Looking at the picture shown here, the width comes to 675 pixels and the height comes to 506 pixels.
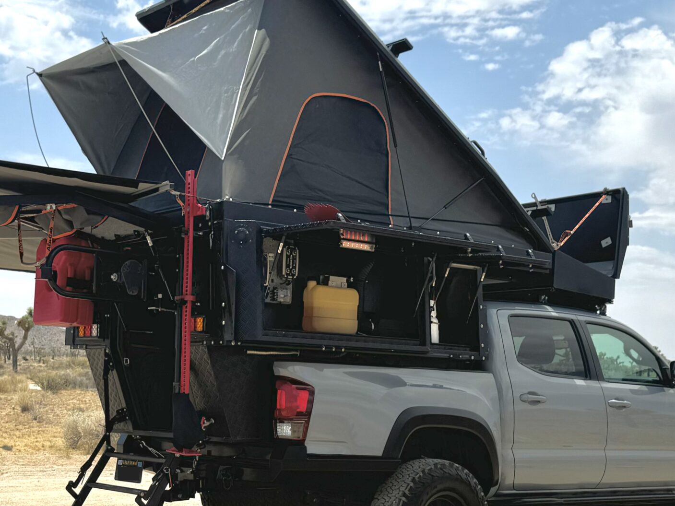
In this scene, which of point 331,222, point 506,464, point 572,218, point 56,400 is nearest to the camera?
point 331,222

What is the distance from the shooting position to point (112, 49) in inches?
285

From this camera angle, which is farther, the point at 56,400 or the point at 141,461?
the point at 56,400

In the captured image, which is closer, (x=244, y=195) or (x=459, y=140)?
(x=244, y=195)

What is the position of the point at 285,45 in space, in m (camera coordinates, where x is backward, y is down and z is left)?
(-7.44, -1.58, 0.40)

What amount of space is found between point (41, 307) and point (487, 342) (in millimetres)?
3293

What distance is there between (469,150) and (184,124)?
7.81ft

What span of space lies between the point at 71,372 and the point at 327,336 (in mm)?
27920

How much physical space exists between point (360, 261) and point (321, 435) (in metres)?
1.31

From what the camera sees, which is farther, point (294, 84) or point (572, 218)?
point (572, 218)

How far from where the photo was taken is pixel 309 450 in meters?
6.23

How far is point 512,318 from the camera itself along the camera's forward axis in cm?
773

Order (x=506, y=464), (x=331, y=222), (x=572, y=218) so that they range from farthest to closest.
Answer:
(x=572, y=218) → (x=506, y=464) → (x=331, y=222)

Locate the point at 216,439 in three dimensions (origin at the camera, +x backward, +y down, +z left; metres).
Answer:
(-6.33, 1.22, 0.79)

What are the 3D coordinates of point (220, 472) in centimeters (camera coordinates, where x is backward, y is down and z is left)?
(-634, 144, 77)

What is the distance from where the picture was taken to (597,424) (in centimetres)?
784

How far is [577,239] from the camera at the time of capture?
1007cm

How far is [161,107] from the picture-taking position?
320 inches

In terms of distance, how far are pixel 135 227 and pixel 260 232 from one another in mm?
1082

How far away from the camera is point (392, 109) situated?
7.94 m

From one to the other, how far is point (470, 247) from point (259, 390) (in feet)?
5.96

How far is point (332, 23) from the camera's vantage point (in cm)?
770

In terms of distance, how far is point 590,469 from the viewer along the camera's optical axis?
777 cm
